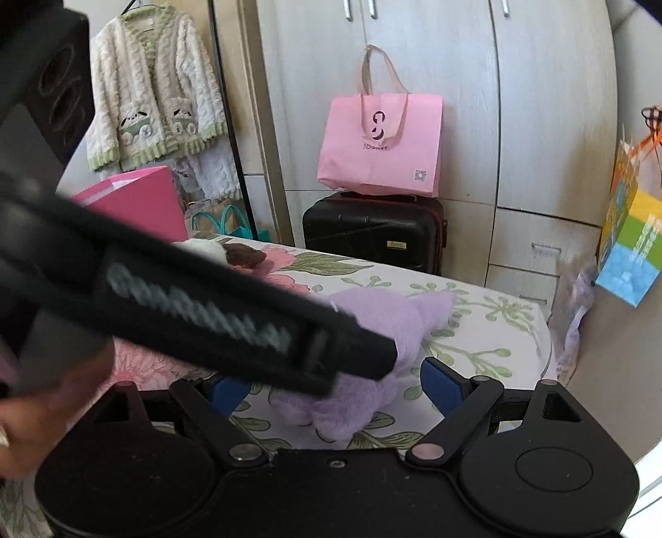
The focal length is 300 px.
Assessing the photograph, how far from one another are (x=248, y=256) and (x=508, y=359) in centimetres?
23.8

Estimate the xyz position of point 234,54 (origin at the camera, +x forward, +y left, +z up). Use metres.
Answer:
(0.887, 0.397, 0.934)

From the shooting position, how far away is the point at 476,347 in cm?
18.5

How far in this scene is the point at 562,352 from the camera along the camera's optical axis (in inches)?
27.96

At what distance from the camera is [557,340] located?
0.760m

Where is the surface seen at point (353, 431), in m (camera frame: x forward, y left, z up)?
(0.131, -0.008, -0.063)

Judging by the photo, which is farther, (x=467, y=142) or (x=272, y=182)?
(x=272, y=182)

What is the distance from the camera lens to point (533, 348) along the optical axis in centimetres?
17.9

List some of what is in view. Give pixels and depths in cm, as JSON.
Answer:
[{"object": "pink box", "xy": [137, 199], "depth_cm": 26.5}, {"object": "purple toy", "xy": [385, 323], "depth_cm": 14.7}, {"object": "cardigan", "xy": [153, 95], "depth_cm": 77.8}]

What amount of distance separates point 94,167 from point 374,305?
1.099 meters

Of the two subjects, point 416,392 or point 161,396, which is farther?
point 416,392

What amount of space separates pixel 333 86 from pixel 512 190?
588 millimetres

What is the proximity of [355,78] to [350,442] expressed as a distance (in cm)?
89.3

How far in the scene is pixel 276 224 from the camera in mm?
1294

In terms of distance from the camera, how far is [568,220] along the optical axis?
668 millimetres

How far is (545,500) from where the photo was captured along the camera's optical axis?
1.38 inches

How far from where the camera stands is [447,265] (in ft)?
3.086
